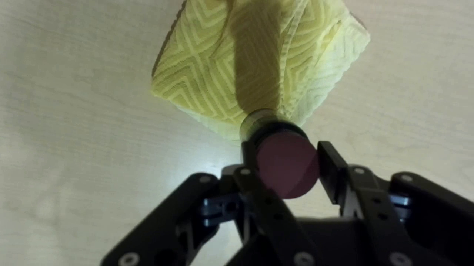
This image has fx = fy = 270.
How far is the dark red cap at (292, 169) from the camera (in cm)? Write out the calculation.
True span ≈ 4.1 cm
Edges: (267, 136), (308, 190)
Apparent span = √((308 − 267)² + (190 − 136)²) = 68 px
Distance = focal length × true span / apparent span = 270 × 4.1 / 68 = 16.3 cm
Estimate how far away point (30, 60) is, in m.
0.302
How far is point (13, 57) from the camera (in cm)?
29.9
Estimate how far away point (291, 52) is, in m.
0.294
